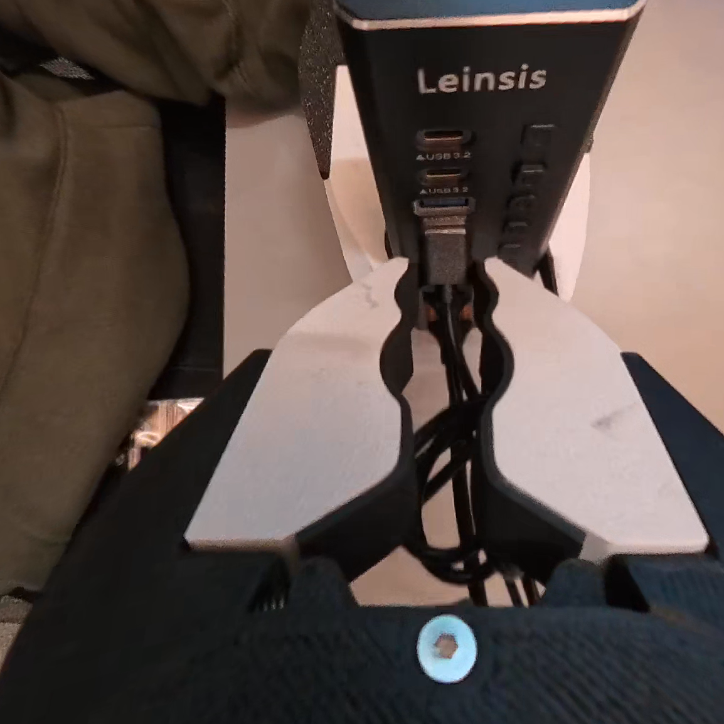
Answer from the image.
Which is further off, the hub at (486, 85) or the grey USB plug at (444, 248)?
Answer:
grey USB plug
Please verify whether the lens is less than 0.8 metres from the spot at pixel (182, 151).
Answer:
Yep.
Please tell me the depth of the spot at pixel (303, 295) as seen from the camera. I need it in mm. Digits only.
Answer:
307
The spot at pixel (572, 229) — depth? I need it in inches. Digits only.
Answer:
6.4
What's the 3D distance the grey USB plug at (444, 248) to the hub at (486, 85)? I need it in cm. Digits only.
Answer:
5.1
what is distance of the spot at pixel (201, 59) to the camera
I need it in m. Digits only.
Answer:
0.263
